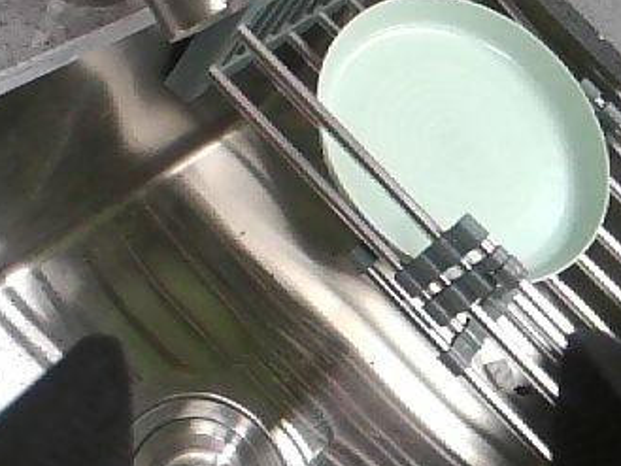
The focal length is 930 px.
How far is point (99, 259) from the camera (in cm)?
50.5
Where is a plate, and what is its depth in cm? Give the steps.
Location: (465, 144)
Endpoints: (366, 10), (593, 237)
Apparent size = √((593 - 366)² + (237 - 10)²) = 321 px
True size ≈ 18.4 cm
Depth = focal length · true size / apparent size = 930 · 18.4 / 321 = 53.3 cm
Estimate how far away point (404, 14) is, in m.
0.555
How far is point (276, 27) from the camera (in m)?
0.523
